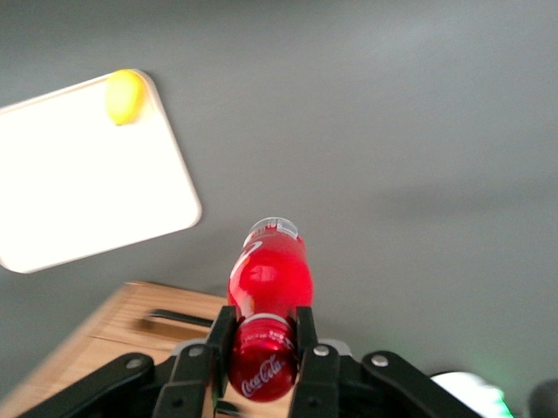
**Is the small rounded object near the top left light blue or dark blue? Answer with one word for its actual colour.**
Yellow

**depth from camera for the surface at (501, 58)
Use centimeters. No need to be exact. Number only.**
50

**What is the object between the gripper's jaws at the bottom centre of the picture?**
It is a red Coca-Cola bottle.

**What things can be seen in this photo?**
There is a red Coca-Cola bottle, black gripper jaws, a white board with a rounded yellow object on it, a wooden piece with a dark handle, and a white rounded object with a green glow, all above or on a grey surface.

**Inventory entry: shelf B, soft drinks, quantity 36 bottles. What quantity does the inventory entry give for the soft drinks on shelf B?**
The entry gives a quantity of 36 bottles.

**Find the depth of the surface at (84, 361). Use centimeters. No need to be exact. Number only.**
43

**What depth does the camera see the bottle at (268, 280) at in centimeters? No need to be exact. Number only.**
16

